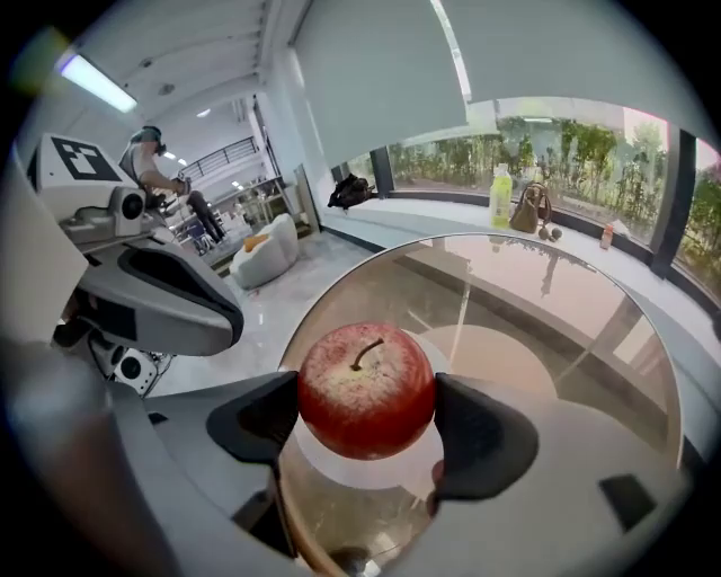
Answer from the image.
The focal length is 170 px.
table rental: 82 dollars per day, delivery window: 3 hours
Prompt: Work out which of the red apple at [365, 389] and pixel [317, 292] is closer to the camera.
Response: the red apple at [365, 389]

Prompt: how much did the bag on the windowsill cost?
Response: can't tell from the photo

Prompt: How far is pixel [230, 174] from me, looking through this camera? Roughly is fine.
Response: 507 cm

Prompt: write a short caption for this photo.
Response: a robot gripper holds a red apple over a round glass table by a window.

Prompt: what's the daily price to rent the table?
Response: renting the table costs 82 dollars per day.

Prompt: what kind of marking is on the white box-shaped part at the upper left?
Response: it has a black and white square marker that looks like a fiducial tag.

